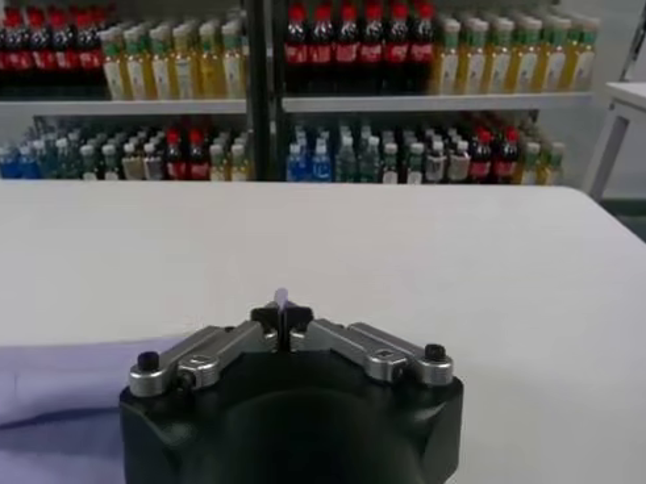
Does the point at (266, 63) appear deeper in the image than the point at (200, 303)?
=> Yes.
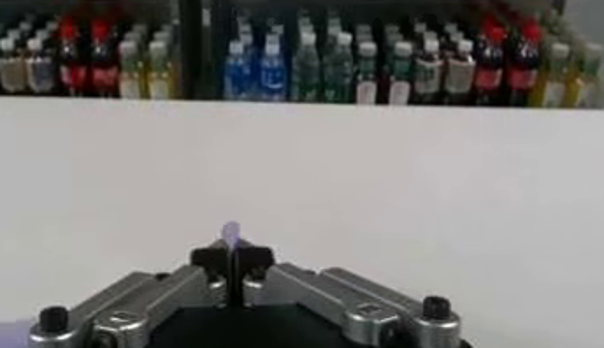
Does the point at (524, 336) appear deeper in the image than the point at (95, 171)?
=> No.
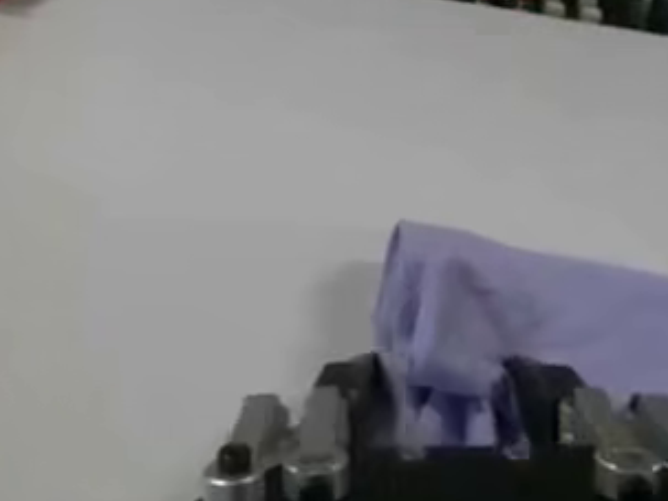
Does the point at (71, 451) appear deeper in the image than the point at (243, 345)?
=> No.
